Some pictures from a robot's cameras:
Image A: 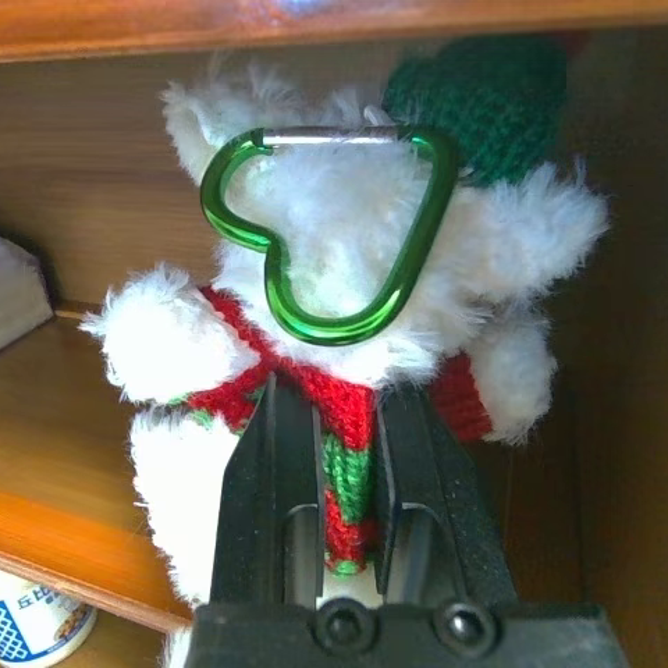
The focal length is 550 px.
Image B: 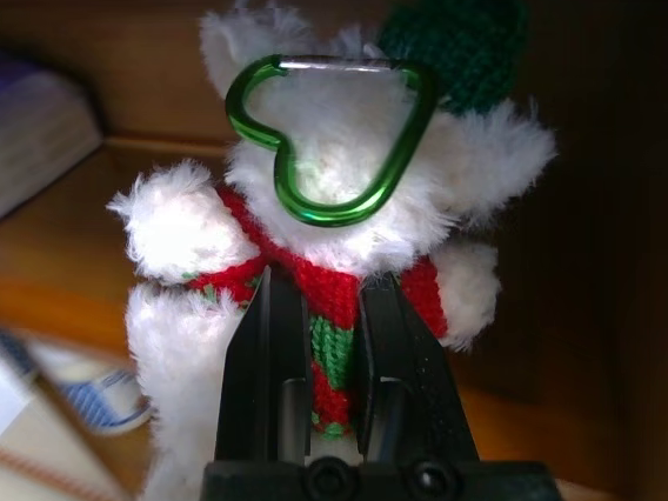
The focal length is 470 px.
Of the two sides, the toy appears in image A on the left.
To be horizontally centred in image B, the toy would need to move right.
